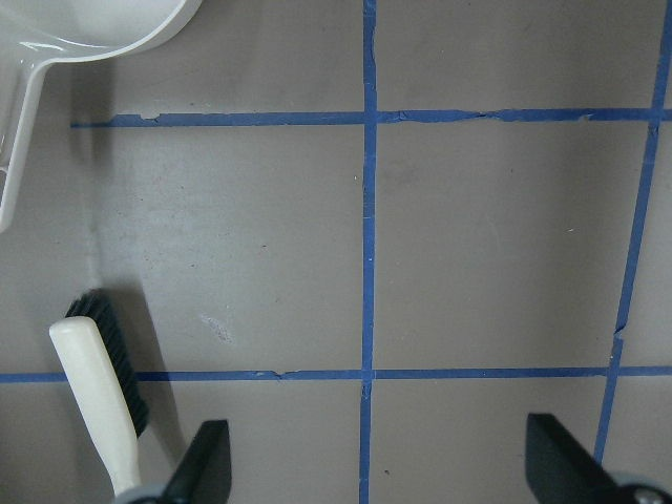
> Compute the depth of the point at (456, 282) in camera coordinates. Answer in centimetres. Return JSON.
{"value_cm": 44.8}
> The point at (418, 198): more than 90 cm from the lens or not? Return JSON.
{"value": false}
> Now find how far the point at (569, 261) is from the point at (347, 33). Answer in centimetres. Return JSON.
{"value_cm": 27.8}
